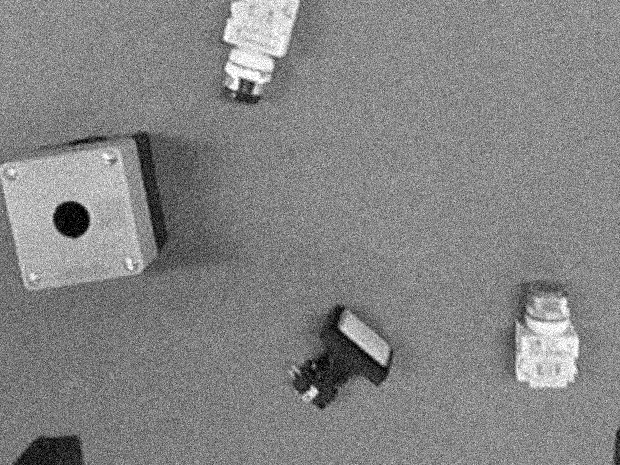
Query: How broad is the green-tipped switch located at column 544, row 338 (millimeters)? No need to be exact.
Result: roughly 40 mm
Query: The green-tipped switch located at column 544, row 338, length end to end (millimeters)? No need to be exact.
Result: roughly 68 mm
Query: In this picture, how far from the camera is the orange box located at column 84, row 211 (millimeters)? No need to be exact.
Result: roughly 531 mm
